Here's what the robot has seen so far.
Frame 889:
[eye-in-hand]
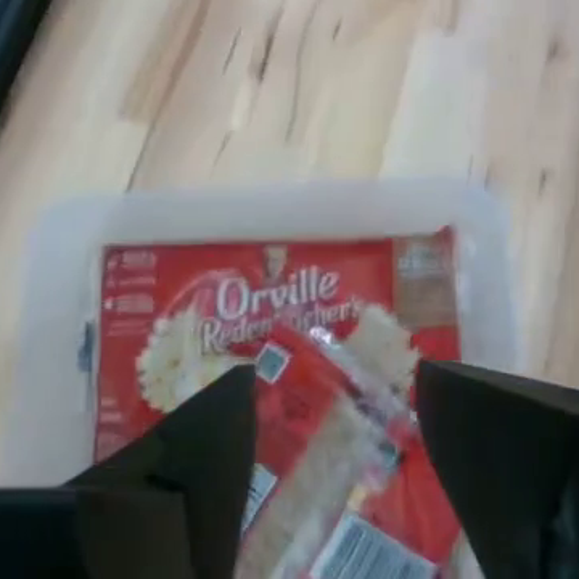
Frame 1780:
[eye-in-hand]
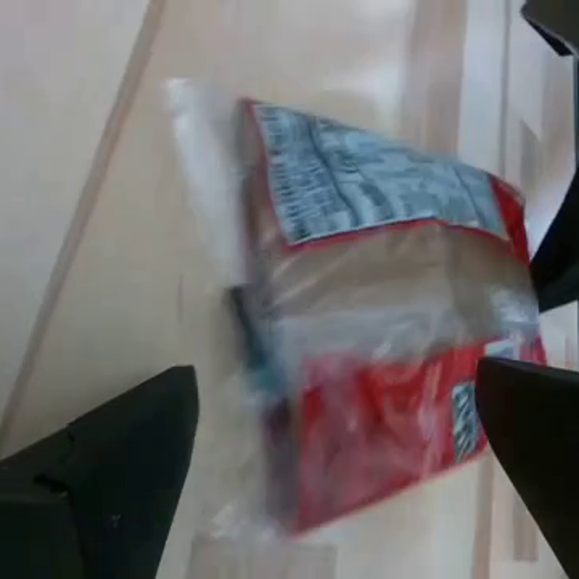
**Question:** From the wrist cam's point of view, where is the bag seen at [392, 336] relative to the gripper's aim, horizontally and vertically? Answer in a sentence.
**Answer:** Getting the TCP in line with the bag seen at [392, 336] takes 0.017 m right and 0.000 m up.

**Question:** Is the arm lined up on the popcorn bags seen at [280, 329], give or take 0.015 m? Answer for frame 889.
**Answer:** No.

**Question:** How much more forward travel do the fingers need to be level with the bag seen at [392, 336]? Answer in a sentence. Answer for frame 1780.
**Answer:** Counting only the direction the gripper points, the bag seen at [392, 336] is ahead of the jaw tips by 0.024 m.

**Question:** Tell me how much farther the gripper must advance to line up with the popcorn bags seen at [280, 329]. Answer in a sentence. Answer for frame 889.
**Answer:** The popcorn bags seen at [280, 329] lies ahead of the gripper tips, along the gripper axis, by 0.094 m.

